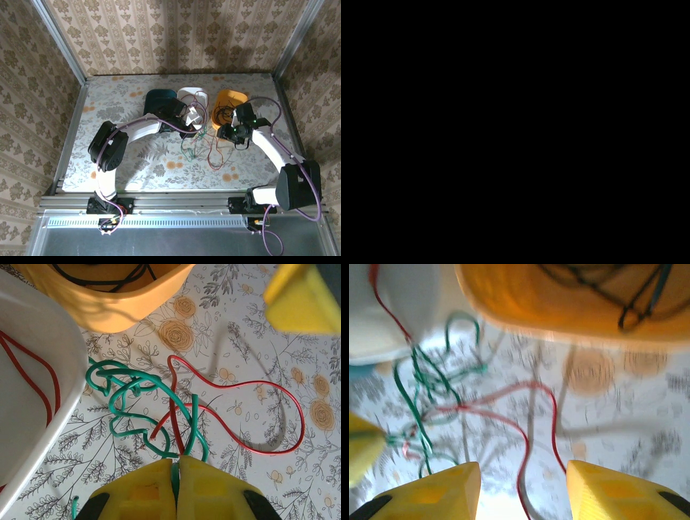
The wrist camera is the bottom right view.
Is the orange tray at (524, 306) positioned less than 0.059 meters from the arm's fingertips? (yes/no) No.
